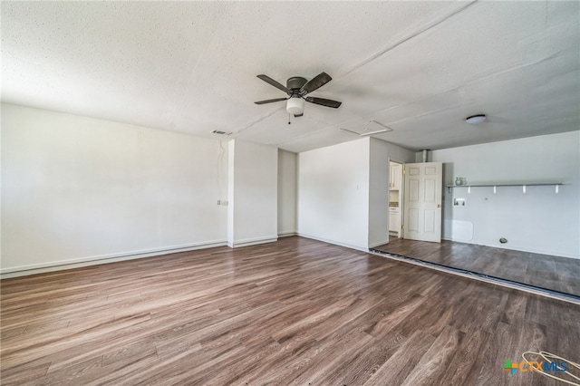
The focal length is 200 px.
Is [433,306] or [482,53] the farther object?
[433,306]

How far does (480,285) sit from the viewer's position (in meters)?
2.96

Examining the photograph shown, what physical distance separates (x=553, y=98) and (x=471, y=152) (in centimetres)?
295

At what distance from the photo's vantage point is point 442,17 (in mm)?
1523

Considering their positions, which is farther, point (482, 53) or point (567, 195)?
point (567, 195)

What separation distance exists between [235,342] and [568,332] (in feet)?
10.3

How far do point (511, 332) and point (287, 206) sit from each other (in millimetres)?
5104

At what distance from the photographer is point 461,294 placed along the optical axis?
2707 mm

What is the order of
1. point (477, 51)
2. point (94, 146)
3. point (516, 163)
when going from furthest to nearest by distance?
point (516, 163) > point (94, 146) > point (477, 51)

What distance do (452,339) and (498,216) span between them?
487cm

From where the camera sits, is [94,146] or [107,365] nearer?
[107,365]

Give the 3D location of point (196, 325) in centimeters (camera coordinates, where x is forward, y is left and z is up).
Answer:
(201, 92, -131)

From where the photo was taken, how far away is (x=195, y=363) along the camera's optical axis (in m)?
1.56

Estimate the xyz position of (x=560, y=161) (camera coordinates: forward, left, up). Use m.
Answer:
(4.33, -5.74, 0.66)

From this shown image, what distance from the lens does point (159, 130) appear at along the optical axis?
4.28 m

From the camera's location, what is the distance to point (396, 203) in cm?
672

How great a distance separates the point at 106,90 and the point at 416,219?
23.2 ft

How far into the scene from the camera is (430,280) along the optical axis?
3.14m

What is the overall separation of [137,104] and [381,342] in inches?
170

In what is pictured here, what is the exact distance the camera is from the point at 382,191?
505 cm

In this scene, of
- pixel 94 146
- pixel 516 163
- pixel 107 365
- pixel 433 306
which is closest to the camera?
pixel 107 365

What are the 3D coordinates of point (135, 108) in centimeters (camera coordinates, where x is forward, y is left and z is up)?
(323, 245, 134)

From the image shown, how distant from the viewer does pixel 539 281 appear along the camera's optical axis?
301 centimetres
